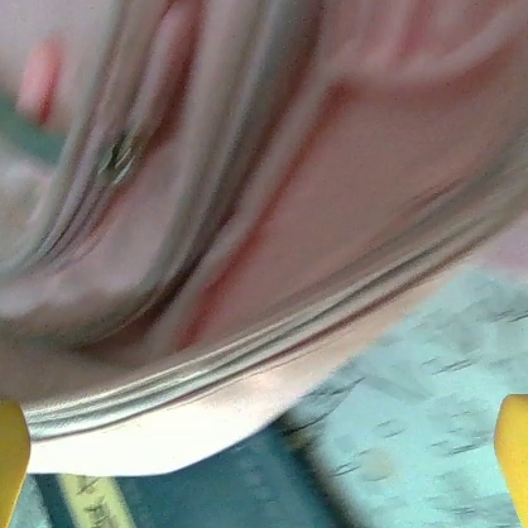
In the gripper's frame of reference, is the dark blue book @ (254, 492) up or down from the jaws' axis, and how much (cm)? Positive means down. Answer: 7.6
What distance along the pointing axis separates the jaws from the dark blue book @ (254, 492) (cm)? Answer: 4.3
